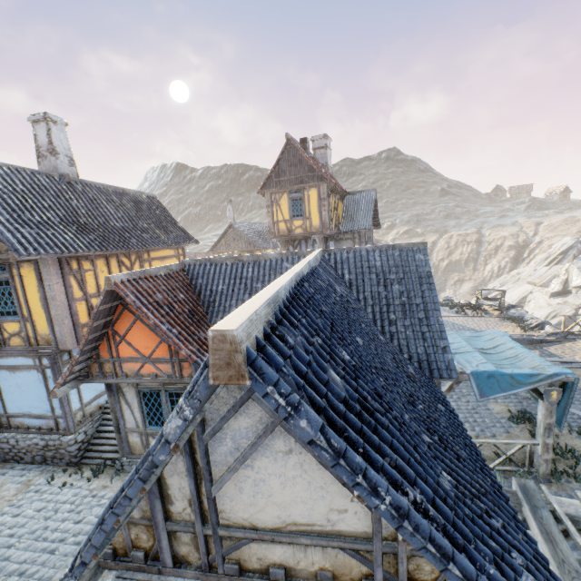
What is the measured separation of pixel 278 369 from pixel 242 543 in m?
2.39

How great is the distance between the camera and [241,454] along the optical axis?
2.75m

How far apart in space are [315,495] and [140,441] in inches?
338

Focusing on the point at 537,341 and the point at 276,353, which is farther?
the point at 537,341

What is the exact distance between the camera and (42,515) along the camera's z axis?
315 inches

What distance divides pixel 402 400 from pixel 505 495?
1.70 meters

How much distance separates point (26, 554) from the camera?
6.97 meters

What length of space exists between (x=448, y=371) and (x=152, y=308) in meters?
7.25

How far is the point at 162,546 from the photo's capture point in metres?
3.12

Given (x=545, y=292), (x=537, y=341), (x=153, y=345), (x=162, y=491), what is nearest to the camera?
(x=162, y=491)

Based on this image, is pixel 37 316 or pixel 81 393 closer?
pixel 37 316

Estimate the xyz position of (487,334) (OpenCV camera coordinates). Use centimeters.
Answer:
(680, 152, 1001)

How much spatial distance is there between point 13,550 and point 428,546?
34.3ft

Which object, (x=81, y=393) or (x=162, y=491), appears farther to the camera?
(x=81, y=393)

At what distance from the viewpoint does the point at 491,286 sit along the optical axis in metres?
51.2

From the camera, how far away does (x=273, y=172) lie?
18703mm

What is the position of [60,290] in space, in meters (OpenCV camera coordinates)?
(-7.18, -0.01, 9.06)

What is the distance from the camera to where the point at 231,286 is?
9133mm

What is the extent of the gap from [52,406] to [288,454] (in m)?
10.8

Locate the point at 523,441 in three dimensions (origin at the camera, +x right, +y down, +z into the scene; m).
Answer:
(6.31, 4.10, 7.87)

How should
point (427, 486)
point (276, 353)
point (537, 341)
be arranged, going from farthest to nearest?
point (537, 341) → point (427, 486) → point (276, 353)

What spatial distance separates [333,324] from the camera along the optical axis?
12.0ft

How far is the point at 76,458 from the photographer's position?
9.70 metres
